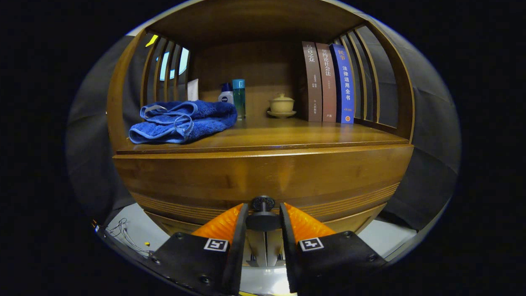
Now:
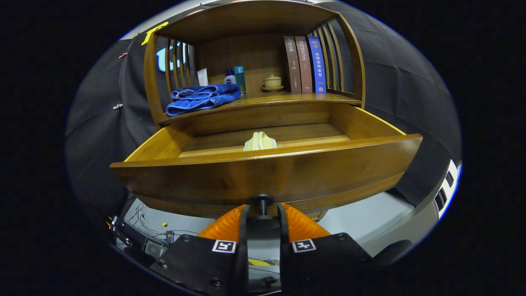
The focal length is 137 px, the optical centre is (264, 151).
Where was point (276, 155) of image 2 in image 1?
moved
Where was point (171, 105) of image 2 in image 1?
[134, 128]
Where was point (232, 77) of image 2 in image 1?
[229, 94]
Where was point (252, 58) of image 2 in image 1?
[259, 72]
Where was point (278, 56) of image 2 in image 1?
[291, 71]
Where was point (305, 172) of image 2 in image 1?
moved
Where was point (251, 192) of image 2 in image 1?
moved
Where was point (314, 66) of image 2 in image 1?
[340, 85]
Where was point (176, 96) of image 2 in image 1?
[144, 115]
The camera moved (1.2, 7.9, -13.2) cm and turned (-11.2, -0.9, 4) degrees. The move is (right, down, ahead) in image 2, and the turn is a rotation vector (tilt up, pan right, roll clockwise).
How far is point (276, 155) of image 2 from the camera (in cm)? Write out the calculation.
Match in image 1: it moved, so can't triangulate
Estimated depth ≈ 11.4 cm
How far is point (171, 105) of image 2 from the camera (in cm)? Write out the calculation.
Match in image 1: (134, 128)
Lens distortion: too large to triangulate
Estimated depth ≈ 28.0 cm
